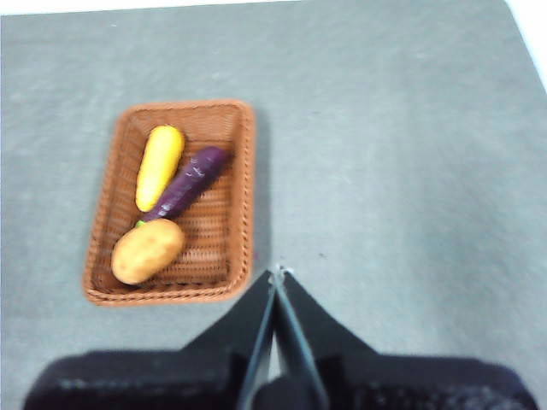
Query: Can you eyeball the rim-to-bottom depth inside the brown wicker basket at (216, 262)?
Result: 59 mm
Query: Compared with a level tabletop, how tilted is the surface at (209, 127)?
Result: 75°
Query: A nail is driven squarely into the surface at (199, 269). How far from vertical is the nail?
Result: 2°
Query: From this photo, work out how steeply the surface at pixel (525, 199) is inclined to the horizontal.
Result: 0°
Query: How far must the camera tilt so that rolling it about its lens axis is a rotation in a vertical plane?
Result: 63°
